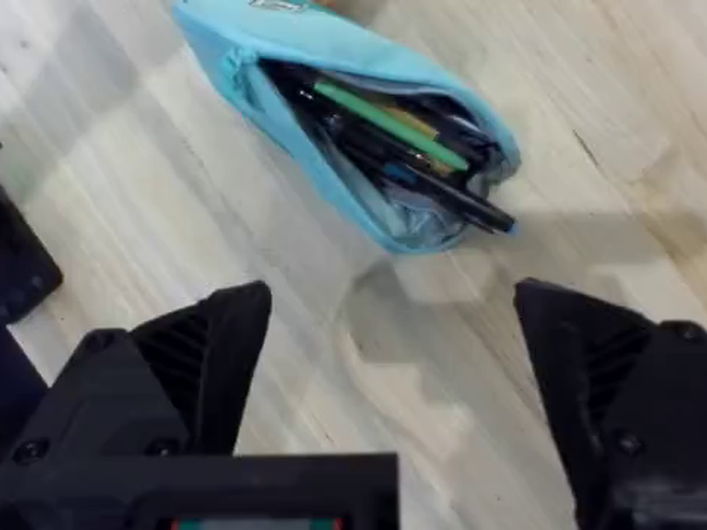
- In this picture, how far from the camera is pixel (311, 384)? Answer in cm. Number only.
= 41.3
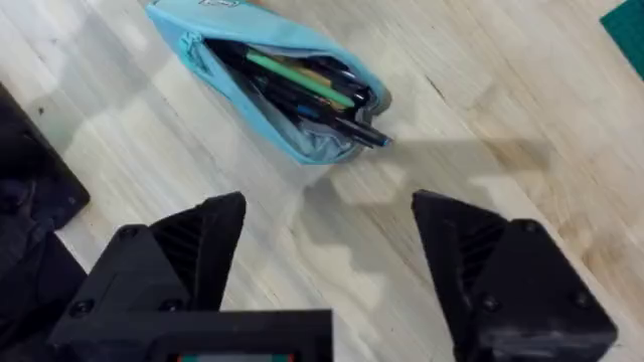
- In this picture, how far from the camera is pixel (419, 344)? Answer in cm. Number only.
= 39.1
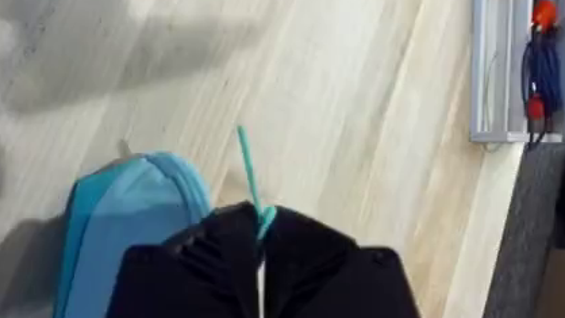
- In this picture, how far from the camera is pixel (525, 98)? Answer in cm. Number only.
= 51.9
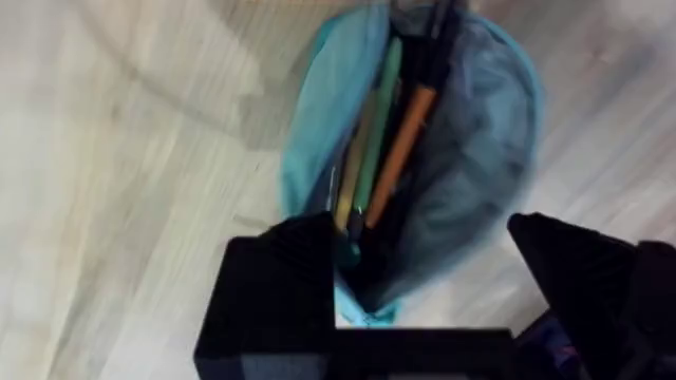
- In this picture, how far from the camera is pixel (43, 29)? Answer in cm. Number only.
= 22.2
